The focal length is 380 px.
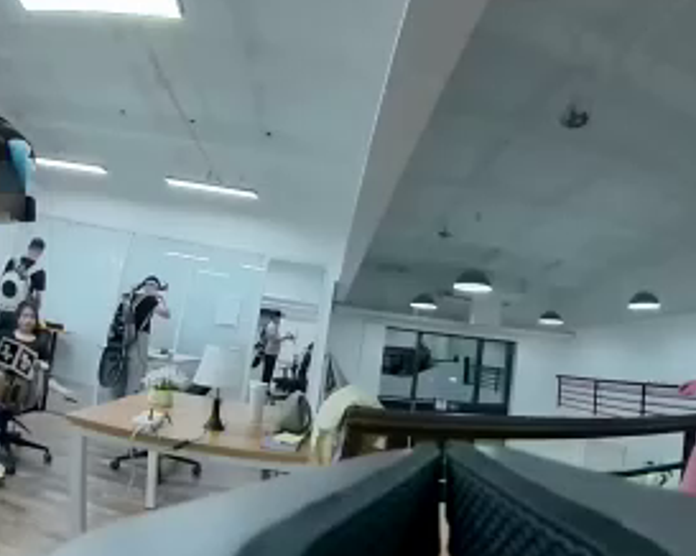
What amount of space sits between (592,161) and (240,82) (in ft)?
12.415

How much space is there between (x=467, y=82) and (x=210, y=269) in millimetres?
4250

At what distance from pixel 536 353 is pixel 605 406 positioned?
160.0 centimetres

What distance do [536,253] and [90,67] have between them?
6.579 meters

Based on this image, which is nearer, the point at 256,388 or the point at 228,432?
the point at 228,432

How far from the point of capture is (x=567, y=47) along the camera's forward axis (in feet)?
7.263

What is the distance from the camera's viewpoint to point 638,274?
200.23 inches

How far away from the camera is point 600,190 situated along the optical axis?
149.05 inches

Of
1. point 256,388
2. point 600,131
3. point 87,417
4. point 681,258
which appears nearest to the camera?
point 87,417

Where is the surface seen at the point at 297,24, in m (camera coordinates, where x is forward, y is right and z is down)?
(2.854, -0.497, -2.082)

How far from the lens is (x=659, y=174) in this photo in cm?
318.4

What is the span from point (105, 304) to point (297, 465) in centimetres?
486.0

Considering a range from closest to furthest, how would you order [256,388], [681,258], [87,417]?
[87,417] < [256,388] < [681,258]

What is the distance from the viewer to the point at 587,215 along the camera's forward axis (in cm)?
440.5

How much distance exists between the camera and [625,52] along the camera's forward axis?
6.730 ft

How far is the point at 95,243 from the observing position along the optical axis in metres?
5.322

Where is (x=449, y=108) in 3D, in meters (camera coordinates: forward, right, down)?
(3.206, 0.889, -1.555)

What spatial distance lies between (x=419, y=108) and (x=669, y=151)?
10.607 ft

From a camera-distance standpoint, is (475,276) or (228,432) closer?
(228,432)

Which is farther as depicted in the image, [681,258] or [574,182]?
[681,258]

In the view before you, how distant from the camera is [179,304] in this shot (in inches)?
211.02

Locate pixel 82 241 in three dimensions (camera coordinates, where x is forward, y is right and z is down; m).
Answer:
(5.284, -3.901, -0.487)

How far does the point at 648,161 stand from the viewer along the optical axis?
10.081 feet
